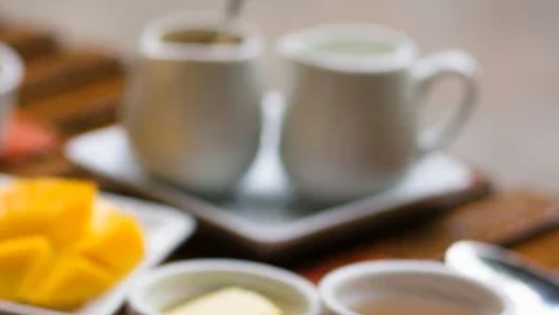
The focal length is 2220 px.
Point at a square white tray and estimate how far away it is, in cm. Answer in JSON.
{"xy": [273, 193], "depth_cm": 94.0}
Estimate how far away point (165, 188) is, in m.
0.93
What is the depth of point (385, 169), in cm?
91.1
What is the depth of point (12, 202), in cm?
83.9
